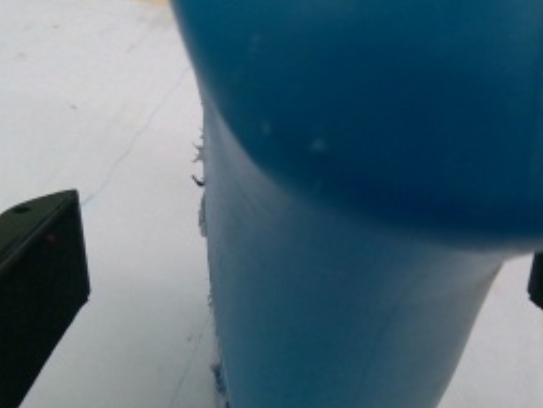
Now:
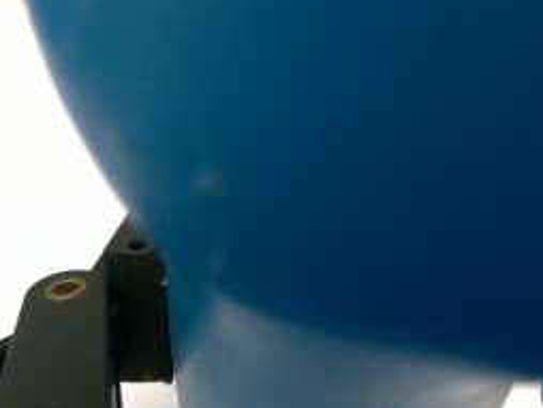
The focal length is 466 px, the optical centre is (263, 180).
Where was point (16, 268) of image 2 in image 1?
hidden
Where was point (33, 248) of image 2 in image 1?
hidden
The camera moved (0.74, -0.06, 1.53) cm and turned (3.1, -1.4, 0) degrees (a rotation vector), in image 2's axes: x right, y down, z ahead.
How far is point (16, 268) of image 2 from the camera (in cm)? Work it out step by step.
In image 1: hidden, so can't triangulate
Estimated depth ~ 18.5 cm
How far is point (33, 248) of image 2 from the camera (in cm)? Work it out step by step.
In image 1: hidden, so can't triangulate
Estimated depth ~ 19.1 cm
